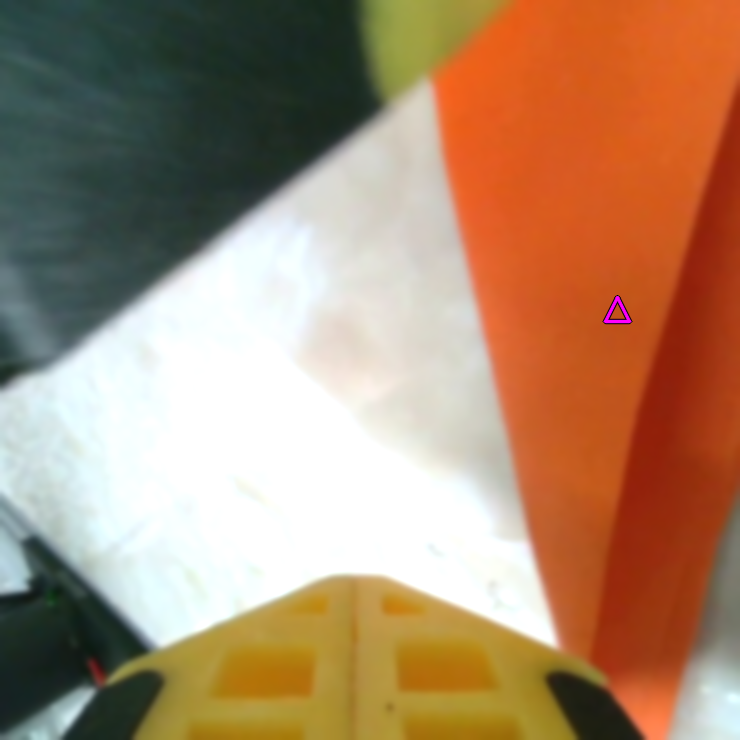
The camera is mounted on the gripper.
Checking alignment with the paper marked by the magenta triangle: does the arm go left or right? right
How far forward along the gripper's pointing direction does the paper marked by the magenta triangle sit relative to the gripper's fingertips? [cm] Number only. 0.9
